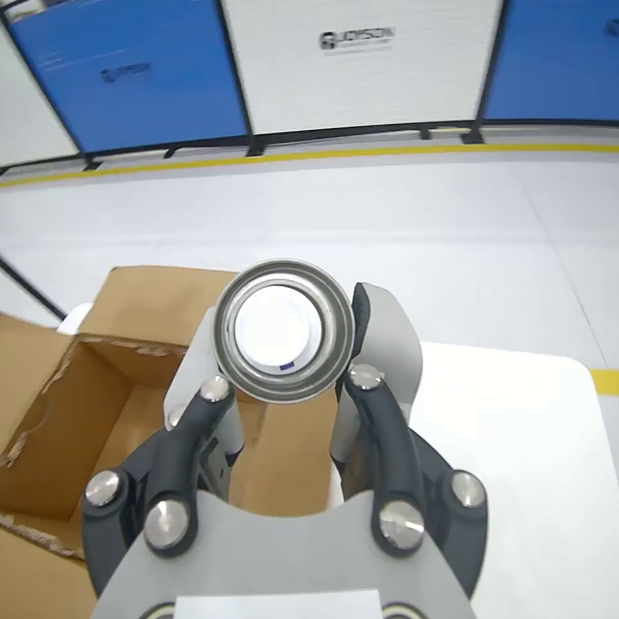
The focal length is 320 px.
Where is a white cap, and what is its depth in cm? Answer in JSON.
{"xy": [278, 330], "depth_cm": 9.1}
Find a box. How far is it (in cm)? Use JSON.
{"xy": [34, 409], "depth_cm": 37.2}
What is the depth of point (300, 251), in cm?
150.7
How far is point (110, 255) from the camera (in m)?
1.66
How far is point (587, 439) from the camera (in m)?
0.39
